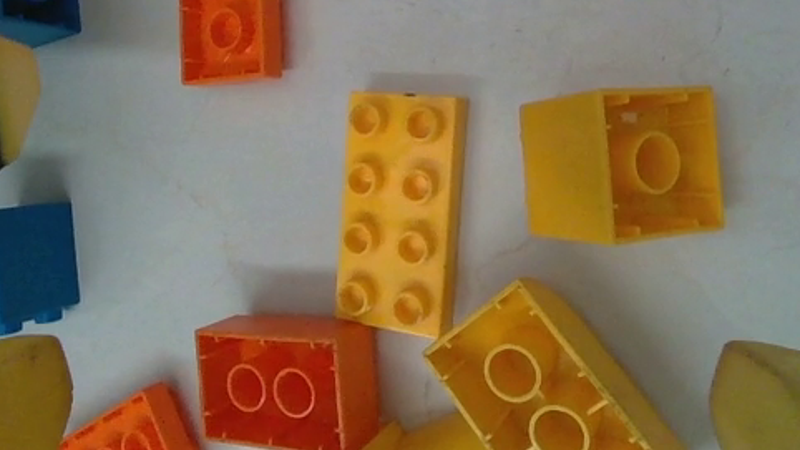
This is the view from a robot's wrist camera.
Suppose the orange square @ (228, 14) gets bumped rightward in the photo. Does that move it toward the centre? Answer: yes
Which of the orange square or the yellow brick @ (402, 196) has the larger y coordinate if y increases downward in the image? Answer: the yellow brick
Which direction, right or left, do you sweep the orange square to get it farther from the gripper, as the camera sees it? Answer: left
